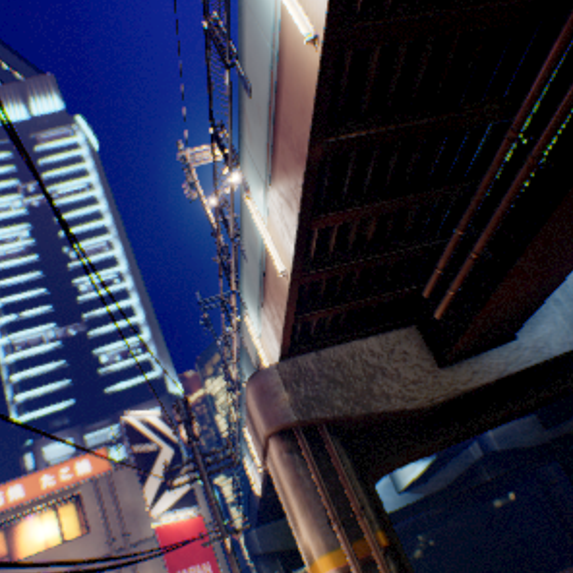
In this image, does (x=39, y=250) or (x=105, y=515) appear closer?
(x=105, y=515)

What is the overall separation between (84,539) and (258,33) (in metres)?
21.0

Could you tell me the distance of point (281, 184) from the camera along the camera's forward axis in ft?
32.1

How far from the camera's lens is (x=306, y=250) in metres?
11.3

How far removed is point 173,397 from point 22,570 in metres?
32.3

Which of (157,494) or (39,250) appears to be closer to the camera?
(157,494)

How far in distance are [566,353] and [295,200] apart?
30.4ft

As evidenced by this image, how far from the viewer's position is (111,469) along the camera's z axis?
24.5 meters

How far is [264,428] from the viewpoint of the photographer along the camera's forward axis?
14.2 meters

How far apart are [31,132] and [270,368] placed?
63.8m

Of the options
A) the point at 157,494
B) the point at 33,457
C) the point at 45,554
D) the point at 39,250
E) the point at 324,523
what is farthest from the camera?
the point at 39,250

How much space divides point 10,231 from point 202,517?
46.1 meters

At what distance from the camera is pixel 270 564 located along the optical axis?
36556mm

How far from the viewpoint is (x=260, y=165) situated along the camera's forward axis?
10.5 meters

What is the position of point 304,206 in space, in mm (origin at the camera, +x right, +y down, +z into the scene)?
(279, -1194, 9287)

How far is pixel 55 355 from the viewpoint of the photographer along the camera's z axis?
5633cm

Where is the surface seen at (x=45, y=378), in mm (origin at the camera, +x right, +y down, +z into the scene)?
(-21339, 8205, 55219)

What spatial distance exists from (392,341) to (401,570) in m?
5.10

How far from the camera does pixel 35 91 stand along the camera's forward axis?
7168cm

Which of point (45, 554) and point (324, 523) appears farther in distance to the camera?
point (45, 554)

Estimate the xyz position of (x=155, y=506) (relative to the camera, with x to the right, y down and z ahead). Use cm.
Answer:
(-520, 877, 2466)

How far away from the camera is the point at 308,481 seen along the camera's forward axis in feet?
44.5

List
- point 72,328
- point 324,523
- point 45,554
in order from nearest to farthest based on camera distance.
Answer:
point 324,523 < point 45,554 < point 72,328
